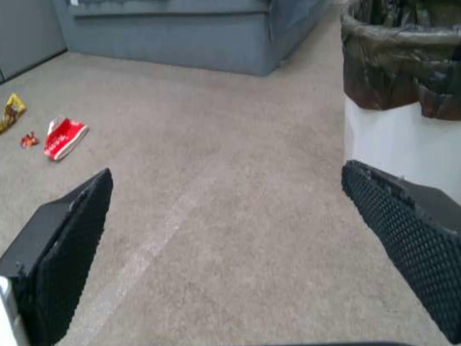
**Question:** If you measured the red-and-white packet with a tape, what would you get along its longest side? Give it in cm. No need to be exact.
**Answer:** ~15 centimetres.

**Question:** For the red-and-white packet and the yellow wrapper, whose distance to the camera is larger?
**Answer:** The yellow wrapper.

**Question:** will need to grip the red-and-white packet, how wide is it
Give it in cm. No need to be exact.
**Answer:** ~9 centimetres.

